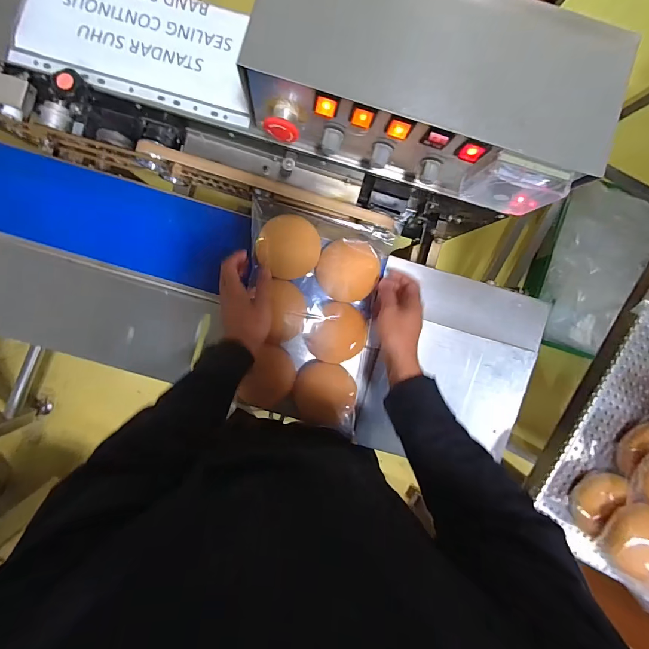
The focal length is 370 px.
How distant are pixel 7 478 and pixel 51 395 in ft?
1.062

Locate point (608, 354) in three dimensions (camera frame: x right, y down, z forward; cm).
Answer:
(43.2, 4.3, 59.7)

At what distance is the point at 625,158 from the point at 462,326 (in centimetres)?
173.3

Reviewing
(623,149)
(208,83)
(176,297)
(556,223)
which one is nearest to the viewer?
(208,83)

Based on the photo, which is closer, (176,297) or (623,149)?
(176,297)

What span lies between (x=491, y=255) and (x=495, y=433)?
0.906m

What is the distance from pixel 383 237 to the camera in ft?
1.847

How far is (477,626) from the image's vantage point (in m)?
0.397

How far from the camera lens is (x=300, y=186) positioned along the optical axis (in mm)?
507

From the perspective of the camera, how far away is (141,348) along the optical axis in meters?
0.586

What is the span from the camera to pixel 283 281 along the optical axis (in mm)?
562

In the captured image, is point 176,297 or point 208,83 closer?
point 208,83

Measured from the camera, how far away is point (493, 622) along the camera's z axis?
393 millimetres

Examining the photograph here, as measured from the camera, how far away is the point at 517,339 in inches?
24.93

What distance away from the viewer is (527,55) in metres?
0.327

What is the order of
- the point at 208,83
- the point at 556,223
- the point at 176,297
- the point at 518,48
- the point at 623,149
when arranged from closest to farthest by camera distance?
the point at 518,48, the point at 208,83, the point at 176,297, the point at 556,223, the point at 623,149

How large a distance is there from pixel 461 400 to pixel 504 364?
0.092m

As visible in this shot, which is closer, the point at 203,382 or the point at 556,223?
the point at 203,382

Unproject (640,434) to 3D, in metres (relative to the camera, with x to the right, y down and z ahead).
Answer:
(0.454, 0.156, 0.573)

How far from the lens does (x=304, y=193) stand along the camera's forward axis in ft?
1.691

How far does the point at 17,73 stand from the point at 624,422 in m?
0.982

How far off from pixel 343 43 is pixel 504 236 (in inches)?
45.82

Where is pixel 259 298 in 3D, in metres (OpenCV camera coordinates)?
(-0.090, -0.038, 0.499)
